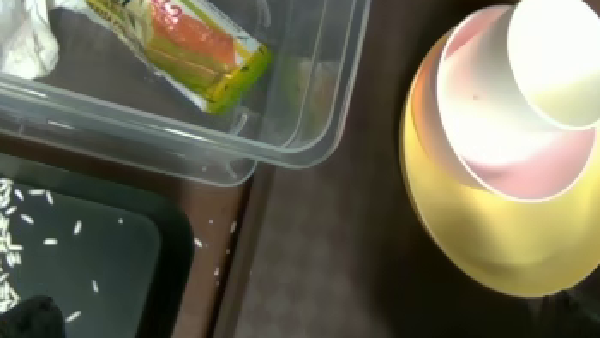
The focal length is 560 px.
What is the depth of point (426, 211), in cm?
33.4
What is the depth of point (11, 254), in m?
0.27
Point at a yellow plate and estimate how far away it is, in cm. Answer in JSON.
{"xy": [518, 247], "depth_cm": 37.0}
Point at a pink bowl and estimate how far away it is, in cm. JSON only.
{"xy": [475, 126], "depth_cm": 33.3}
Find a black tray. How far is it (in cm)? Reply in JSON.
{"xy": [115, 265], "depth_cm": 28.4}
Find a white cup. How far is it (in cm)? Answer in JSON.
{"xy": [561, 59], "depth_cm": 30.6}
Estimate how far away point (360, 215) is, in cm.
33.8
